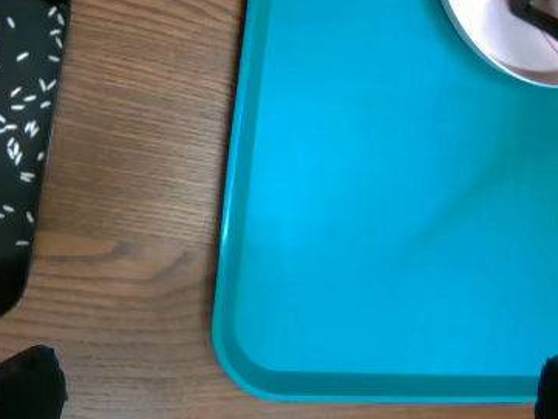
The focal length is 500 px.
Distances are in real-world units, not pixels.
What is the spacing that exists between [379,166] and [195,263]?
0.448 feet

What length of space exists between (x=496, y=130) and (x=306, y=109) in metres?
0.145

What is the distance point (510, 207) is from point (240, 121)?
209 mm

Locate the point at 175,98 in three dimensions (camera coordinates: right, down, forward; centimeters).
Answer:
(-6.2, -6.7, 30.5)

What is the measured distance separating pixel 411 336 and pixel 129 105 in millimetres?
239

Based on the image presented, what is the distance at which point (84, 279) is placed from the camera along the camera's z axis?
298 mm

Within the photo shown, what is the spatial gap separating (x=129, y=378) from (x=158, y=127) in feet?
0.495

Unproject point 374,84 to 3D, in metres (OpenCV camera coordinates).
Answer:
(0.065, -0.084, 0.333)

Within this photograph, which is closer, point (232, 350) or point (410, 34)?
point (232, 350)

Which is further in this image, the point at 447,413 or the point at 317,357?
the point at 447,413

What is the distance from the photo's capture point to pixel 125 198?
0.987 feet

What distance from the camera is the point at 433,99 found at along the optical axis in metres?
0.344

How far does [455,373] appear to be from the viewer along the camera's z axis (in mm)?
355

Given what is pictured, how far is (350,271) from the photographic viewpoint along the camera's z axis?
1.096ft

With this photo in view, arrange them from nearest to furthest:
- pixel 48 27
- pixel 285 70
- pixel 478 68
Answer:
pixel 48 27 → pixel 285 70 → pixel 478 68

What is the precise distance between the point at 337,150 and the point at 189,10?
12.7 centimetres

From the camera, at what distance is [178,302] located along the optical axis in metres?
0.311

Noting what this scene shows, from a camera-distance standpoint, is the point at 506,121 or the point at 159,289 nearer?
the point at 159,289

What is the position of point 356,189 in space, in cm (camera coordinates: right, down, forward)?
(5.2, -1.3, 33.3)

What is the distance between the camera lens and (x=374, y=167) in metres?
0.336

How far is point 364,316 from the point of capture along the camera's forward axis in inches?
13.29

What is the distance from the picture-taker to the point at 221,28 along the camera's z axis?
0.310 meters

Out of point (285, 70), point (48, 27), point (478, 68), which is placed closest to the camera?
point (48, 27)
